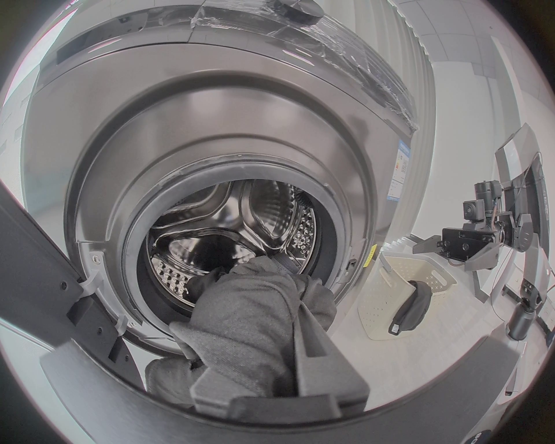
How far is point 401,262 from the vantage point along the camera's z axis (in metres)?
0.600

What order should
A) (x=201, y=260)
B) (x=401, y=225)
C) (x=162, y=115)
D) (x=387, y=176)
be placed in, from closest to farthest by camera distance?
(x=162, y=115) → (x=387, y=176) → (x=201, y=260) → (x=401, y=225)

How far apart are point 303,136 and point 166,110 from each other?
0.415ft

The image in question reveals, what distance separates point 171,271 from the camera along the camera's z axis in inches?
15.19

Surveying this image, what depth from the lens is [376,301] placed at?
20.79 inches

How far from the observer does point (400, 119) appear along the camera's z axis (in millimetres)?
174

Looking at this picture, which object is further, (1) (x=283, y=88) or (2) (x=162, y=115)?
(1) (x=283, y=88)

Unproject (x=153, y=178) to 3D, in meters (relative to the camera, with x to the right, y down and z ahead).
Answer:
(-0.102, -0.036, 0.101)

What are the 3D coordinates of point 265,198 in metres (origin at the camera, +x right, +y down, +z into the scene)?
(-0.037, -0.075, 0.477)

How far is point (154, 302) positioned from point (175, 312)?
0.059 metres

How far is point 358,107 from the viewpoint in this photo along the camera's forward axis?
139 mm

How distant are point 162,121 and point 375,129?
0.792 feet

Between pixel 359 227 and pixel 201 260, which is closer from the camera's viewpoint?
pixel 359 227

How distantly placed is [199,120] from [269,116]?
0.061m

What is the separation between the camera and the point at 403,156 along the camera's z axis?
0.216 meters

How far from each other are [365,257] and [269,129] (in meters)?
0.289

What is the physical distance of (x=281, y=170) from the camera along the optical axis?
0.142 metres

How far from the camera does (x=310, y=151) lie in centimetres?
15.1

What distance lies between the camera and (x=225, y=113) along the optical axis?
0.343 feet

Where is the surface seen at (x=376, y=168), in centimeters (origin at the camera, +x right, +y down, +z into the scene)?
(14.9, -7.9, 19.2)

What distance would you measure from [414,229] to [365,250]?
7.848 ft

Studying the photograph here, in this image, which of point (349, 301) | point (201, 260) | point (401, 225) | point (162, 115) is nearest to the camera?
point (162, 115)
